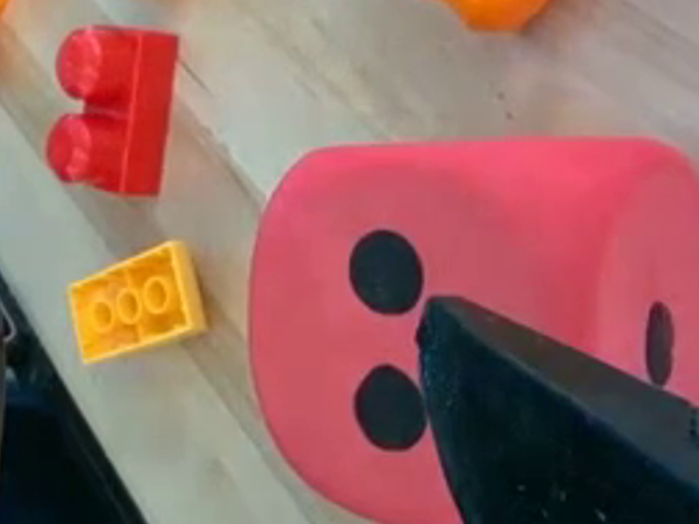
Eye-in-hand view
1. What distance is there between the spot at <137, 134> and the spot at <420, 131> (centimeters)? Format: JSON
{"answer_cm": 11.1}
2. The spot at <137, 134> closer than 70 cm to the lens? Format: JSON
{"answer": true}
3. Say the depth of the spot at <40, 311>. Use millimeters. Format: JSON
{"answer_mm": 396}
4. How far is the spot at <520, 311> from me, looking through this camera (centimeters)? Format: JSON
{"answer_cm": 17.7}
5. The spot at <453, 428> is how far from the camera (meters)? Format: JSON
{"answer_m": 0.102}
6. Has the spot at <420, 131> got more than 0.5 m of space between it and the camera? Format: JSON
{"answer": false}
